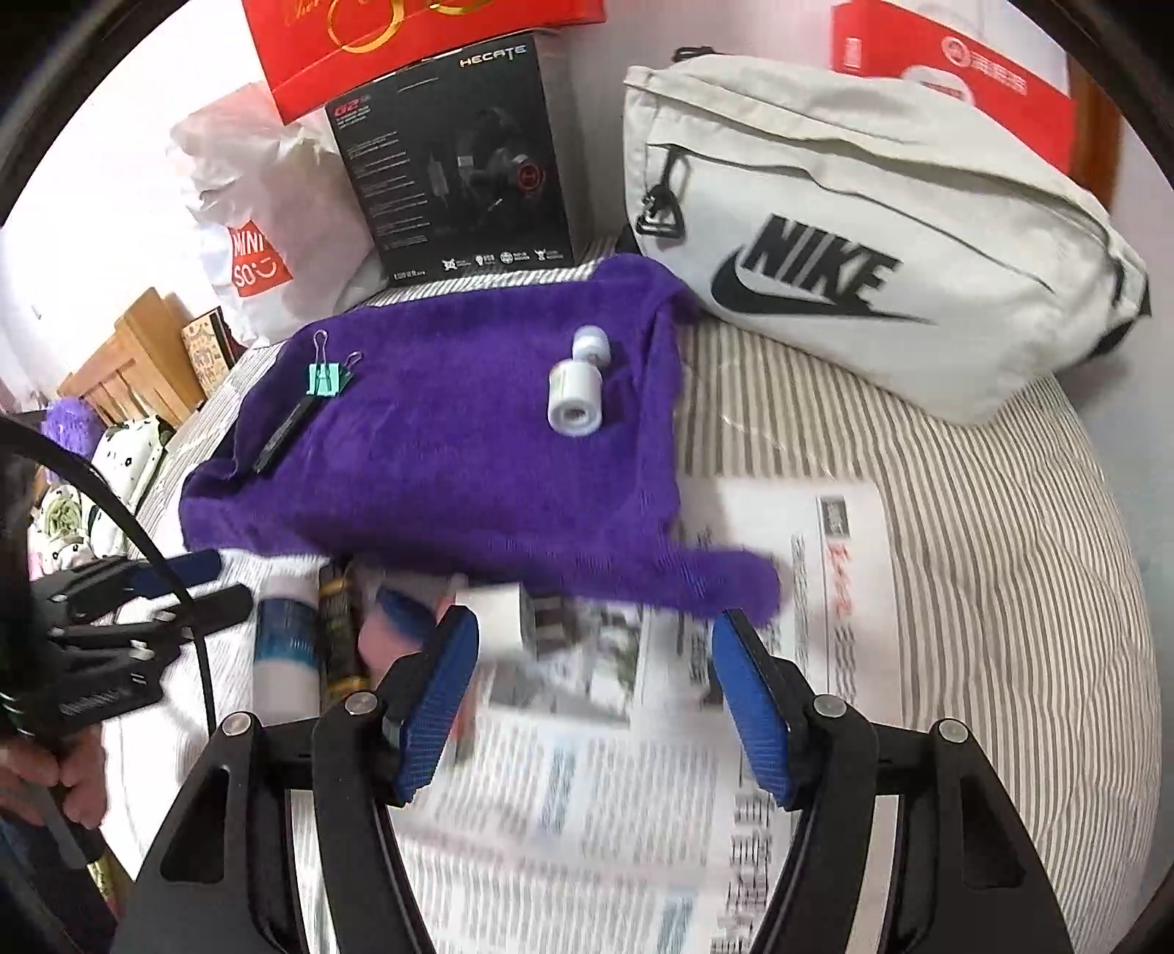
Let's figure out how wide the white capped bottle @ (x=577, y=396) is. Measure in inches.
About 1.1 inches.
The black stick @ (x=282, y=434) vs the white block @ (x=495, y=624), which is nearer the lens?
The white block.
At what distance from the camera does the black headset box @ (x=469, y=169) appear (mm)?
About 305 millimetres.
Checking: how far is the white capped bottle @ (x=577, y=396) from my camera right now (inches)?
About 9.0 inches.
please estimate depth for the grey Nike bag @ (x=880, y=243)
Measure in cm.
About 18.2 centimetres.
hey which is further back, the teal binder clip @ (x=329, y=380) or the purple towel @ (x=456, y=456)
The teal binder clip.
